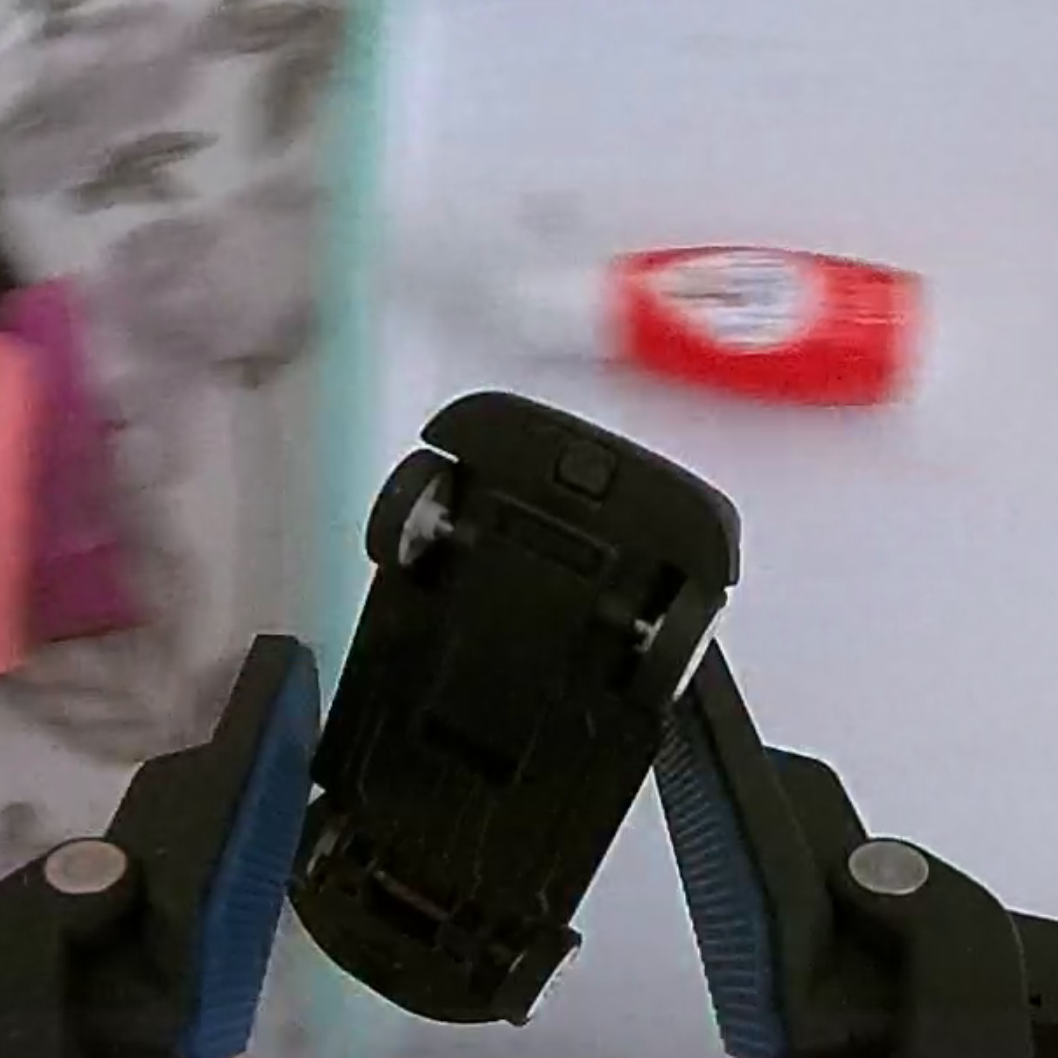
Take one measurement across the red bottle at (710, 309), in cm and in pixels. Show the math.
True size ≈ 2.5 cm
Endpoints: (702, 387), (718, 245)
Size in the image = √((718 - 702)² + (387 - 245)²) = 143 px
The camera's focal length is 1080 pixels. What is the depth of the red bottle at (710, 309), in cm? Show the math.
Depth = focal length · true size / size in the image = 1080 · 2.5 / 143 = 18.9 cm
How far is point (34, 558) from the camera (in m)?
0.199
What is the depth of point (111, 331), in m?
0.228
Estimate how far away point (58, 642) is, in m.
0.204
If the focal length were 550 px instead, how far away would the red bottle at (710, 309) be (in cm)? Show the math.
Depth = focal length · true size / size in the image = 550 · 2.5 / 143 = 9.6 cm
